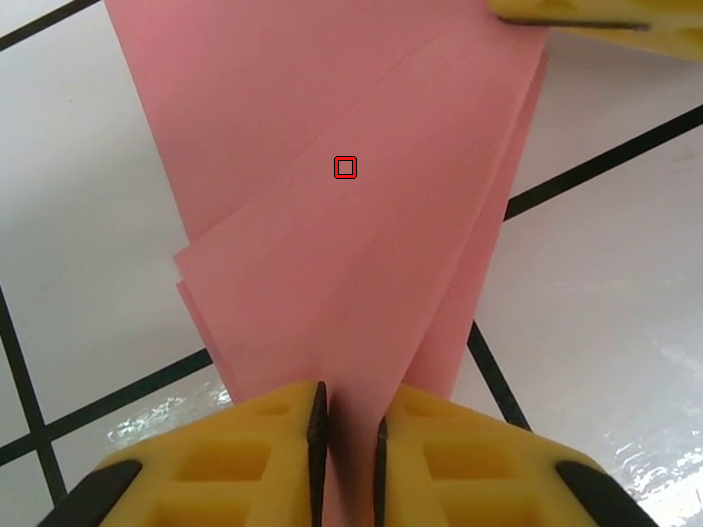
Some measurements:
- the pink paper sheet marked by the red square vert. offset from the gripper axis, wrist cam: 3.1 cm up
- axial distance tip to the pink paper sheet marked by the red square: 4.1 cm
